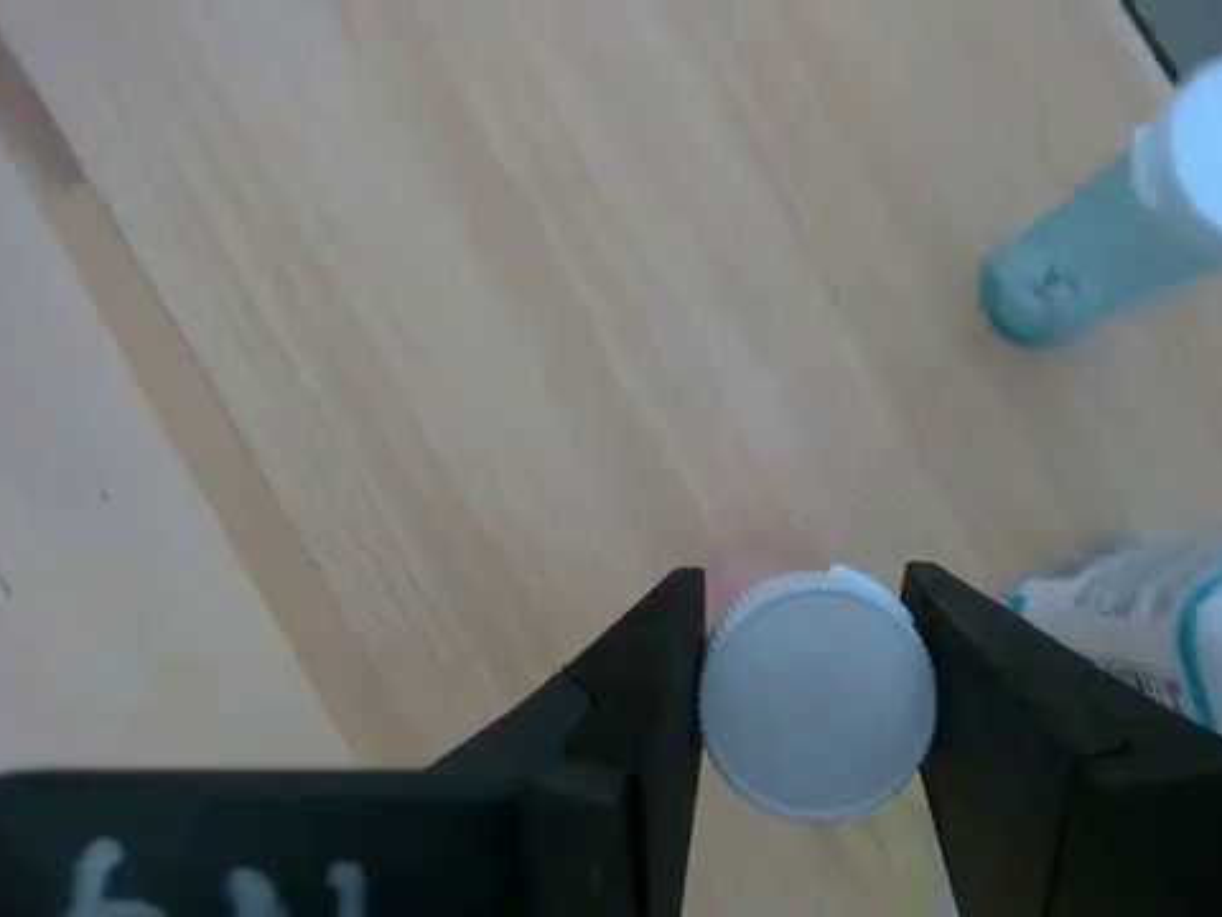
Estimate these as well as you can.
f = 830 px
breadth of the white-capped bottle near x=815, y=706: 2.6 centimetres
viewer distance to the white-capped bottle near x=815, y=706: 8.7 centimetres
